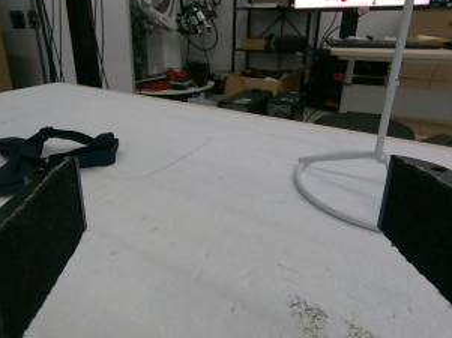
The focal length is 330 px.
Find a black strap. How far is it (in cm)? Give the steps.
Pixel: (20, 150)
Edge pixels: (1, 167), (116, 139)
Size in the image = √((116 − 1)² + (167 − 139)²) = 118 px
Physical size ≈ 10.3 cm
Depth = focal length × physical size ÷ size in the image = 330 × 10.3 ÷ 118 = 28.8 cm
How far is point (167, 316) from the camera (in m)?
0.159
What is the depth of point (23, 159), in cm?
28.8
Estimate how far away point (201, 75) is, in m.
3.299
